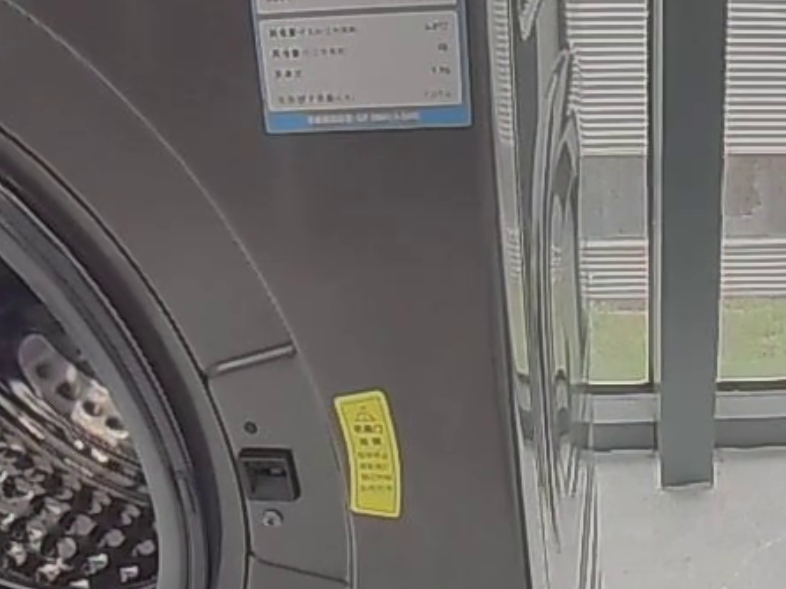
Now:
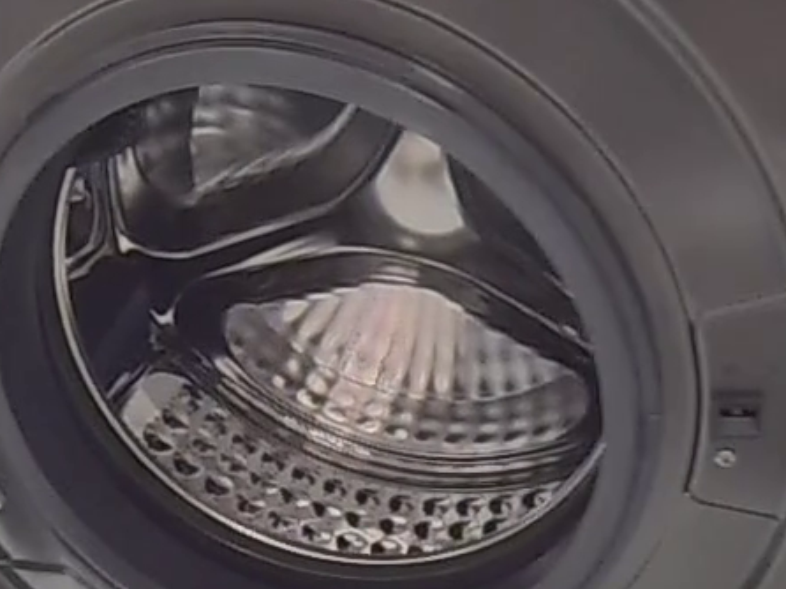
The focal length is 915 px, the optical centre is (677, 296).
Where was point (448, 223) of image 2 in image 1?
hidden
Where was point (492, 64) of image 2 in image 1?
out of view
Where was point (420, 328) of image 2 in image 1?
hidden
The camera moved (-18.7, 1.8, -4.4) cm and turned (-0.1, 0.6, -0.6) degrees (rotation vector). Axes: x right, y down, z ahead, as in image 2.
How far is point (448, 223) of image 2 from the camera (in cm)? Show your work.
In image 1: hidden, so can't triangulate
Depth by eye ≈ 62.8 cm
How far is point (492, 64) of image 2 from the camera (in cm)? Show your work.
In image 1: out of view, so can't triangulate
Depth by eye ≈ 31.8 cm
